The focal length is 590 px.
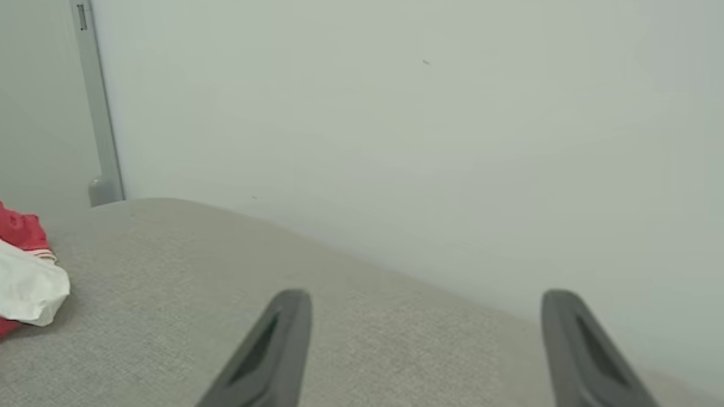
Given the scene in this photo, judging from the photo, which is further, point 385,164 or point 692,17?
point 385,164

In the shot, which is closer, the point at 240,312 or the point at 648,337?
the point at 240,312

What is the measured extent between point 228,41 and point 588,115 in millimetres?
482

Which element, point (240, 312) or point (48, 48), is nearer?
point (240, 312)

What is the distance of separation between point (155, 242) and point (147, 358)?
19.5 cm

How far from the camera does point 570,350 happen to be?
0.084 meters

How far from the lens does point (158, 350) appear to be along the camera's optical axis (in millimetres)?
389

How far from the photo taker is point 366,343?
0.406 meters

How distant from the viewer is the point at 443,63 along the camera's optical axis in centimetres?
61.5

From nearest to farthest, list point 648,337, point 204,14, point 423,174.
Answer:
point 648,337, point 423,174, point 204,14

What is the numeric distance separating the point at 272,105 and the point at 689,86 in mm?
496

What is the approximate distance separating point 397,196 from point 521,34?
0.230 meters

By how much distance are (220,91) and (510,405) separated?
2.082 feet

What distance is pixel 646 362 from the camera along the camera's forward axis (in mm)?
545

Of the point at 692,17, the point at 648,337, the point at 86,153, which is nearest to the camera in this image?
the point at 692,17

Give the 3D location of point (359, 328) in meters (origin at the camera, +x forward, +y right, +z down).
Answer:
(0.424, -0.002, 0.092)

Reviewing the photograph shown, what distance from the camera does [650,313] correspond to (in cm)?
53.3

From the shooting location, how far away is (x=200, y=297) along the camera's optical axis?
0.459 meters

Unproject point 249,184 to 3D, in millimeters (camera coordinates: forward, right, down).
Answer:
(854, -158, -26)

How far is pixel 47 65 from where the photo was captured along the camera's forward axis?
93.6cm

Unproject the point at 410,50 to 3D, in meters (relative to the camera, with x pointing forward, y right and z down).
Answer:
(0.637, 0.053, -0.160)

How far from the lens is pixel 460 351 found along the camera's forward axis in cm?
40.5

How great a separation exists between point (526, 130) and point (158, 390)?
40.5 centimetres
